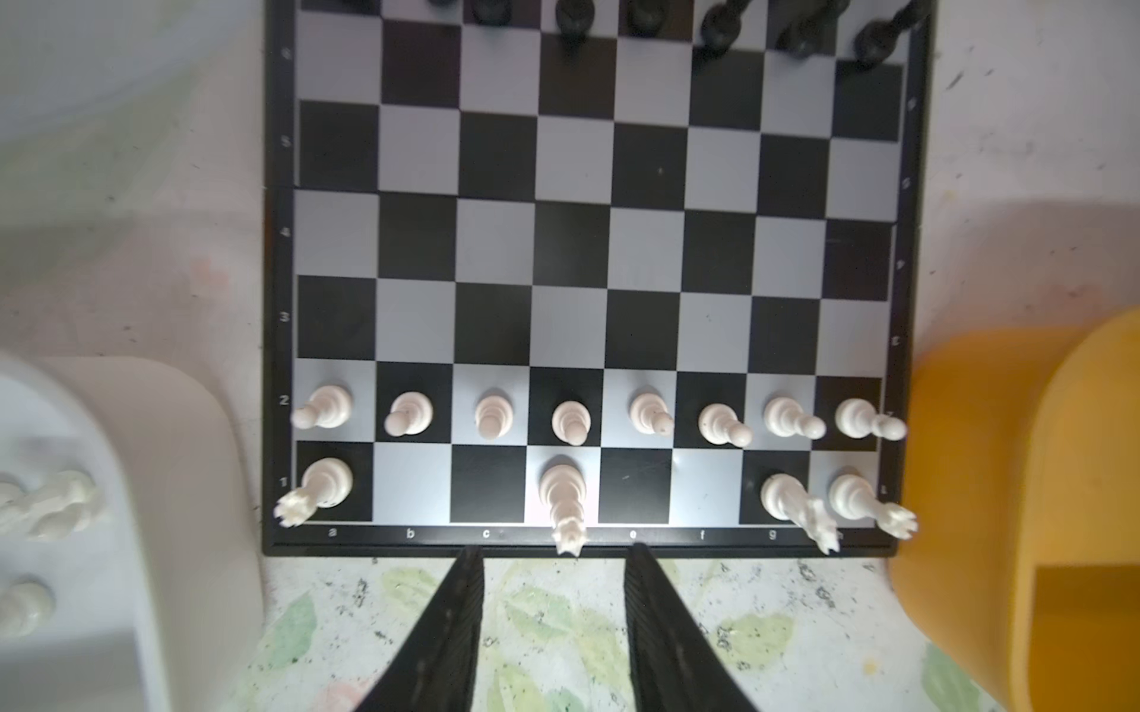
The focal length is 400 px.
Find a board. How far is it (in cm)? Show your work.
Position in the image: (573, 247)
Endpoints: (265, 277), (913, 278)
Apparent size = sqrt((913 - 265)**2 + (278 - 277)**2) = 648 px
True size ~ 27.8 cm
Depth = focal length * true size / apparent size = 400 * 27.8 / 648 = 17.2 cm
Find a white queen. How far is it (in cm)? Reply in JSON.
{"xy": [563, 493], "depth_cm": 16.0}
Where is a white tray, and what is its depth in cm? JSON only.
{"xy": [155, 493], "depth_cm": 12.6}
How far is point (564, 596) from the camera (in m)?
0.192
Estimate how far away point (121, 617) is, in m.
0.178
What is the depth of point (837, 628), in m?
0.203
